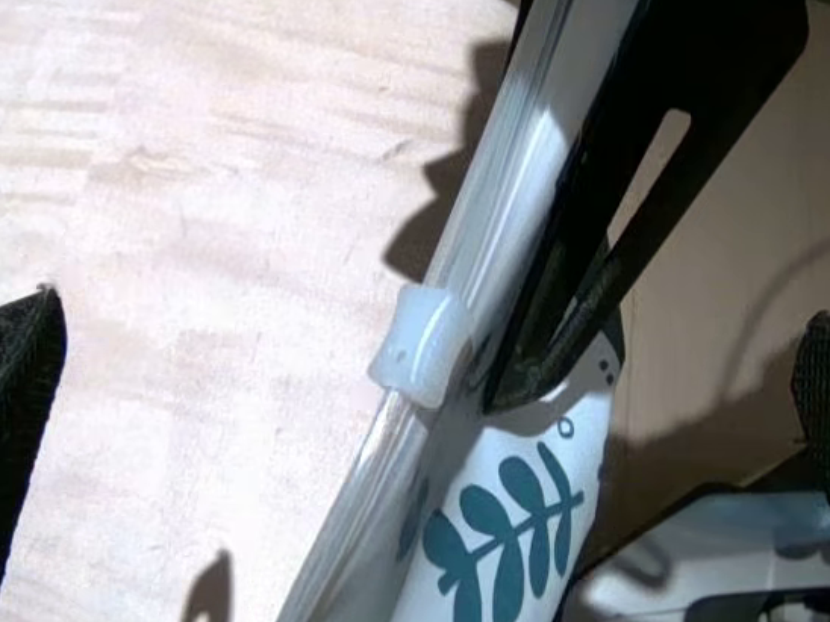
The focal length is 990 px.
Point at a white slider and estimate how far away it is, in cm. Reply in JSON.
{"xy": [424, 345], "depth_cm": 10.6}
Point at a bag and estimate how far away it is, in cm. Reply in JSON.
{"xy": [503, 533], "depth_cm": 15.2}
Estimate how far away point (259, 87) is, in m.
0.30
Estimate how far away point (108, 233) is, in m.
0.28
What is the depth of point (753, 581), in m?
0.74
